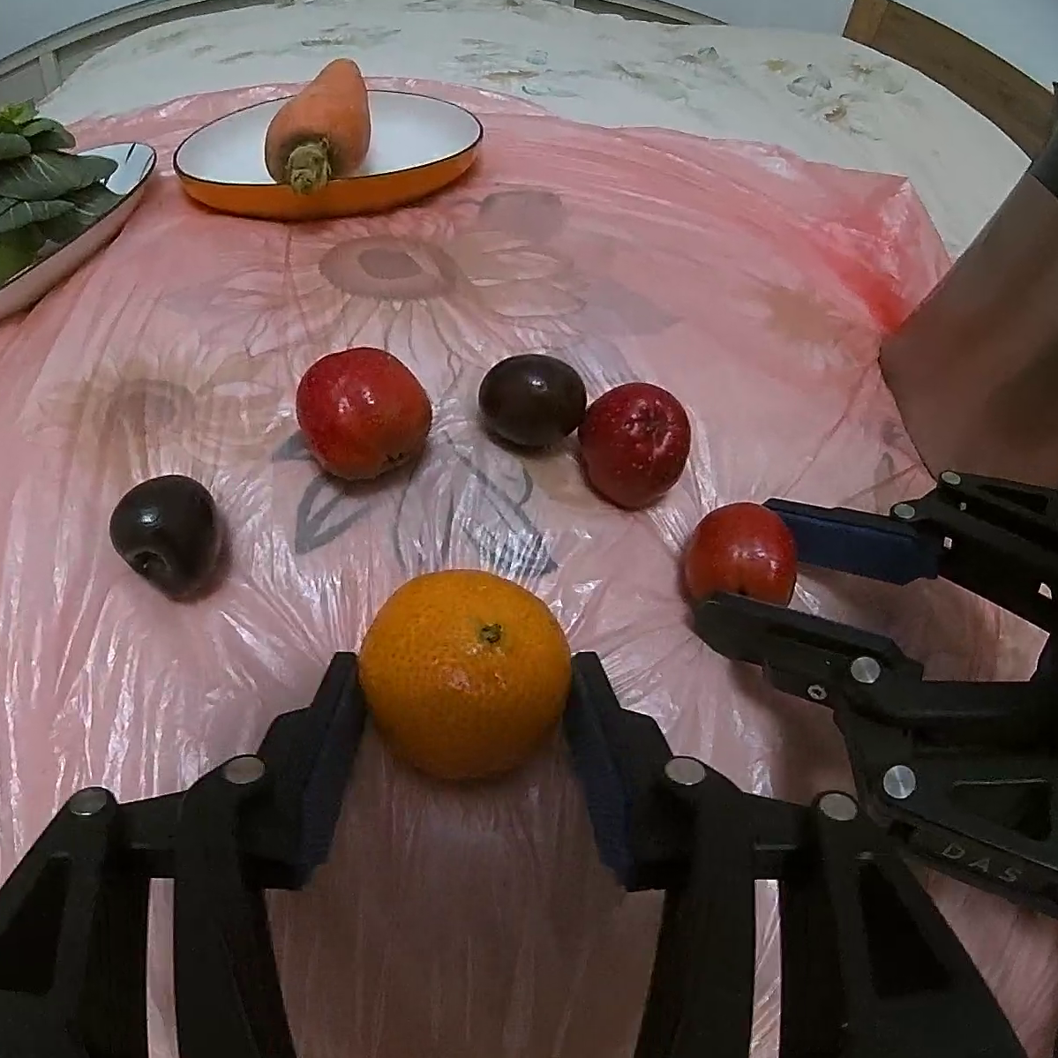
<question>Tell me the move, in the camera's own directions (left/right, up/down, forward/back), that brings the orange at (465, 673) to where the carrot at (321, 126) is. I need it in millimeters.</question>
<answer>left by 60 mm, up by 197 mm and forward by 85 mm</answer>
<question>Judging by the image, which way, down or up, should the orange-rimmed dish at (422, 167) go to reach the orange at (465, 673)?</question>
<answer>down</answer>
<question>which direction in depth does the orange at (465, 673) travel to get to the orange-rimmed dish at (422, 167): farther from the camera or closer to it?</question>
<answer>farther</answer>
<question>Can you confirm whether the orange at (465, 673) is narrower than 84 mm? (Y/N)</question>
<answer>Y</answer>
